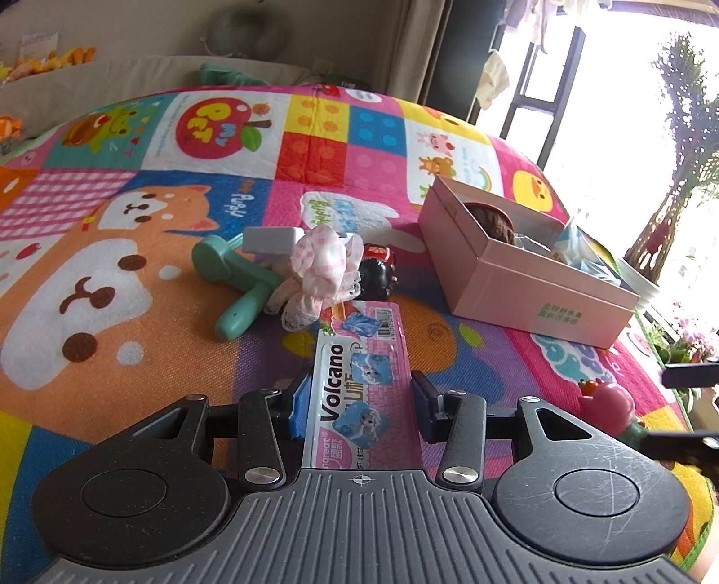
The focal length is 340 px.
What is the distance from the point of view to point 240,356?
0.168 meters

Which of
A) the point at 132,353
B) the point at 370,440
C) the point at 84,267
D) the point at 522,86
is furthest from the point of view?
the point at 522,86

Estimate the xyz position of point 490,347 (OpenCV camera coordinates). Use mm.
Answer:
(96, 38, 233)

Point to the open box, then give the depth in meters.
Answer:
(535, 274), 0.234 meters

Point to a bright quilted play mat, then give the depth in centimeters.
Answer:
(135, 315), 16.5 centimeters

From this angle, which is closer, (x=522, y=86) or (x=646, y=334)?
(x=646, y=334)

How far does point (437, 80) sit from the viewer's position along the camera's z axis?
92.6cm

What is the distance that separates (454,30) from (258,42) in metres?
0.696

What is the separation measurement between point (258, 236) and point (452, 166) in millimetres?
435

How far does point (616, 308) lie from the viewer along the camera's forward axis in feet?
0.829

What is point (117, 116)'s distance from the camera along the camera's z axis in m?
0.374

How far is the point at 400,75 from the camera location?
2.597ft

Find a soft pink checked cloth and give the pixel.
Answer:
(321, 274)

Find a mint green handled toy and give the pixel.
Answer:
[249,308]

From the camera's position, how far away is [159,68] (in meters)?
0.802

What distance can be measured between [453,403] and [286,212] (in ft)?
0.945

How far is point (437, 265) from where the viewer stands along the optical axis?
1.028 feet

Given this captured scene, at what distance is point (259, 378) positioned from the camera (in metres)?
0.160

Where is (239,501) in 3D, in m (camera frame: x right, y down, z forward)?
(-0.024, 0.041, 0.055)

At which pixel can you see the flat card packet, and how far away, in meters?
[360, 382], 0.133 meters

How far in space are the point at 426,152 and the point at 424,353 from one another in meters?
0.422

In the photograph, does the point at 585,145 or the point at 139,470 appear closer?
the point at 139,470
